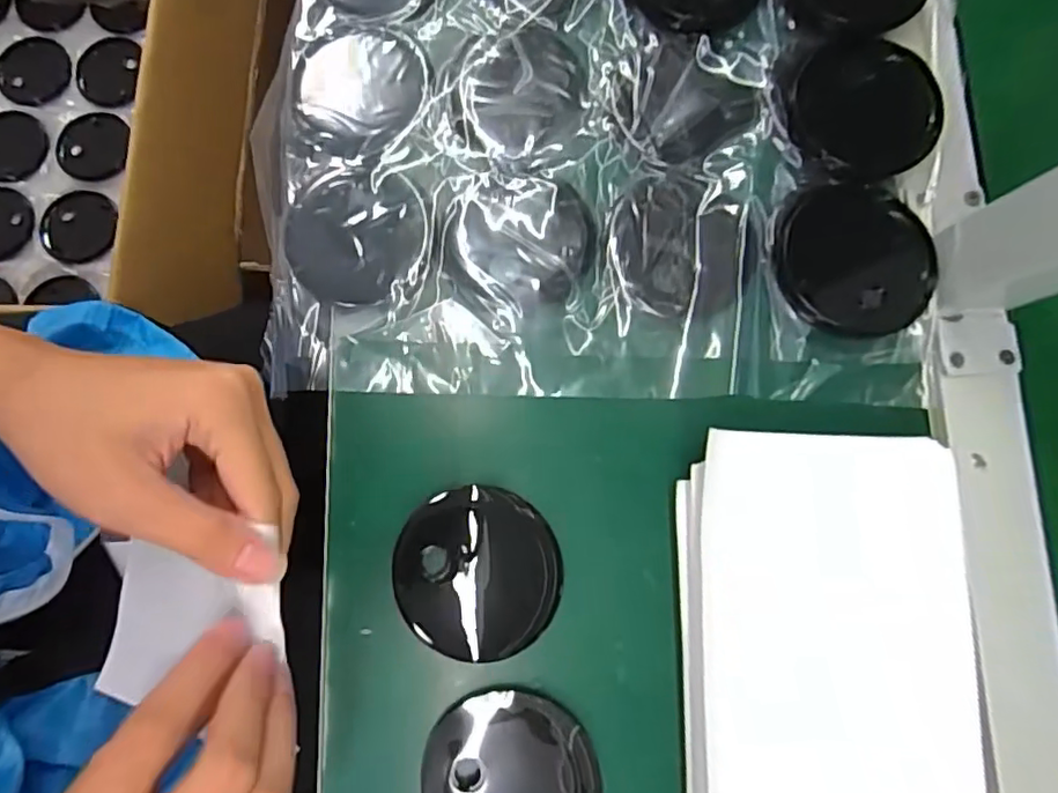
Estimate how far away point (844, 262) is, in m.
0.319
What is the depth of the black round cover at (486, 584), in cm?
31.2
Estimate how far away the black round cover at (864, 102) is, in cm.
34.6
